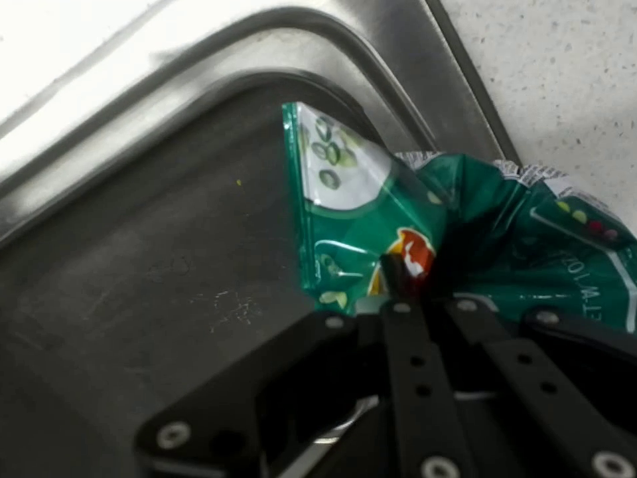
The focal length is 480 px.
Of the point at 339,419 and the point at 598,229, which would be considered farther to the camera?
the point at 598,229

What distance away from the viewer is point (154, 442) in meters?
0.08

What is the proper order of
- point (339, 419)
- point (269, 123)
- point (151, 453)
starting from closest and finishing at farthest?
point (151, 453), point (339, 419), point (269, 123)

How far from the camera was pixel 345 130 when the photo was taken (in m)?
0.16

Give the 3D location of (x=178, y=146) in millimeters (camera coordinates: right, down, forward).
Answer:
(-102, -68, 352)

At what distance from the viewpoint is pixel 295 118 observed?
161 millimetres

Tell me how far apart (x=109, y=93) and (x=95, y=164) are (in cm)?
3.9

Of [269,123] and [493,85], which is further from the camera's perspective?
[269,123]

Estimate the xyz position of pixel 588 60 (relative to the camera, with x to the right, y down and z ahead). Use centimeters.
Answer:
(11.7, -7.7, 20.9)

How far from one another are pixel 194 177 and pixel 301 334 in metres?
0.28

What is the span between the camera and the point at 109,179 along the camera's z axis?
0.36 meters

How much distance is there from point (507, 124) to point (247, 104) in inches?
7.19

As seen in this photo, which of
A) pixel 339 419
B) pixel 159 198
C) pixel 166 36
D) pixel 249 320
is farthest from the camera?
pixel 249 320

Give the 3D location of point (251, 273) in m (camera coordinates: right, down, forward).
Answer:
(-0.056, 0.028, 0.405)

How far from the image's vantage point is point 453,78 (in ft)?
0.69

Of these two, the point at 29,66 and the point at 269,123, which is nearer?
the point at 29,66

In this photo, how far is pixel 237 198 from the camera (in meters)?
0.37

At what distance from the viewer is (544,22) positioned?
0.20m

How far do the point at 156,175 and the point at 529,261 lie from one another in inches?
11.38

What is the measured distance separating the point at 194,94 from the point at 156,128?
0.03 metres

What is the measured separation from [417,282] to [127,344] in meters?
0.36

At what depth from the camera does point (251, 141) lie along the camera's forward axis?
35.2 cm

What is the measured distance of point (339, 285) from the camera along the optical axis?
0.518 feet
